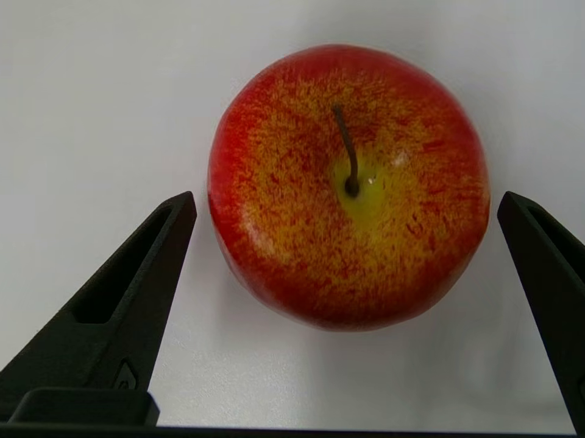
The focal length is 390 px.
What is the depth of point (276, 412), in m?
0.148
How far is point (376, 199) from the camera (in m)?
0.105
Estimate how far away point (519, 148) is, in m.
0.183
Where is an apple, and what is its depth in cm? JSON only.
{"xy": [350, 189], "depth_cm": 10.5}
